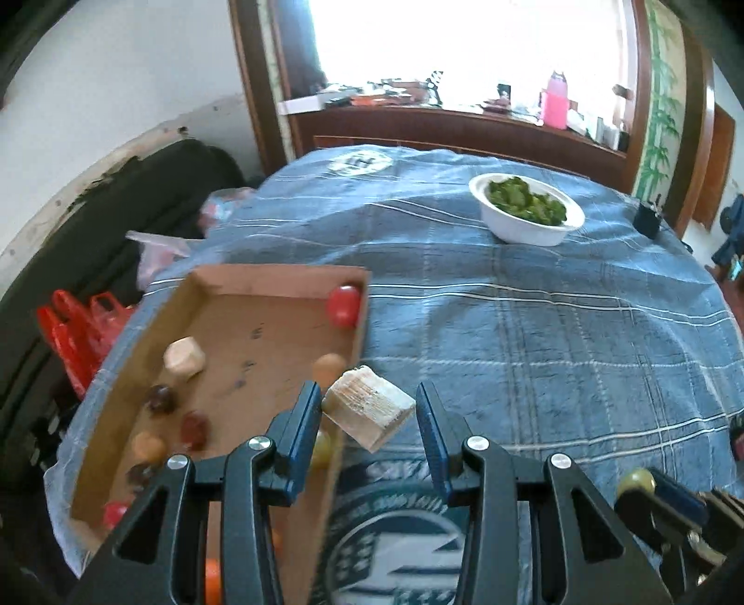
When the red tomato at column 343, row 305 and the pink bottle at column 556, row 103 are compared by camera distance, the farther is the pink bottle.
In camera coordinates, the cardboard box at column 270, row 279 has a depth of 26cm.
The width of the red tomato at column 343, row 305 is 3cm.
